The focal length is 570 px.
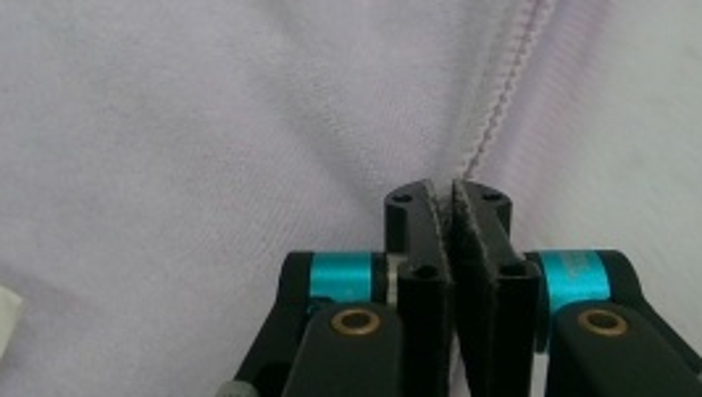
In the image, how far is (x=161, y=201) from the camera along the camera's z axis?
151 mm

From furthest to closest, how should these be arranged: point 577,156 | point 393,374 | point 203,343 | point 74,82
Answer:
point 74,82 → point 577,156 → point 203,343 → point 393,374

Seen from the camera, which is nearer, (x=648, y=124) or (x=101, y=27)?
(x=648, y=124)

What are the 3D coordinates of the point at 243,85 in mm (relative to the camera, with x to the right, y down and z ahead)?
(-31, -33, 168)

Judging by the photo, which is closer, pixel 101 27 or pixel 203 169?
pixel 203 169

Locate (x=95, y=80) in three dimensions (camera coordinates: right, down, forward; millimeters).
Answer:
(-75, -35, 174)

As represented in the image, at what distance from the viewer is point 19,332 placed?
0.420ft

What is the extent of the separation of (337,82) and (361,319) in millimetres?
102

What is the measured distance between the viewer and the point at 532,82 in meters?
0.159

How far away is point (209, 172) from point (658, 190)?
11.6 cm

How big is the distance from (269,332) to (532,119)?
10.5cm

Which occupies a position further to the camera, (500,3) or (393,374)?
(500,3)

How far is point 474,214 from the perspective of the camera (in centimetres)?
9.2

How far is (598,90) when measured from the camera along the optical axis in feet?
0.511

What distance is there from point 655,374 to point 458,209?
0.048 m

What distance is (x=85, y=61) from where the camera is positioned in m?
0.177

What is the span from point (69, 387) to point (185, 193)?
0.054 m

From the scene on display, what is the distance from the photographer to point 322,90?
163 millimetres

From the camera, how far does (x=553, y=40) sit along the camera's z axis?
0.166 meters

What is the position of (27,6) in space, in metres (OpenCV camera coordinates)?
(-0.104, -0.062, 0.190)

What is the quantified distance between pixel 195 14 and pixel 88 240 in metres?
0.077

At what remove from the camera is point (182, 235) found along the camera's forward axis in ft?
0.468

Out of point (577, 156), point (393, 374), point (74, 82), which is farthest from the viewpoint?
point (74, 82)
